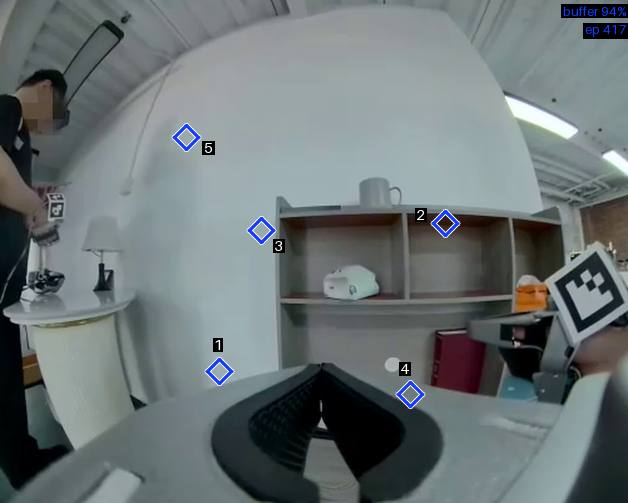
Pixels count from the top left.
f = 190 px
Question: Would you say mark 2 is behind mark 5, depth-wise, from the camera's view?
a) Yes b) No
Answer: b

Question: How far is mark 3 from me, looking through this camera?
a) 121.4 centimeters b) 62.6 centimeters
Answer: b

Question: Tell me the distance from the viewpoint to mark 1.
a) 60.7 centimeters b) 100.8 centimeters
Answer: a

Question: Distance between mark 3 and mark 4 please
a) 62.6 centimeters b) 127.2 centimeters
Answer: a

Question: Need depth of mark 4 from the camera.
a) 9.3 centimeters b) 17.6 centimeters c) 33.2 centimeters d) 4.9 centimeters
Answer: d

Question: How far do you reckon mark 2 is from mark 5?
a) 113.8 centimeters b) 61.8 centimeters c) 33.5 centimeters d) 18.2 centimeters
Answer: a

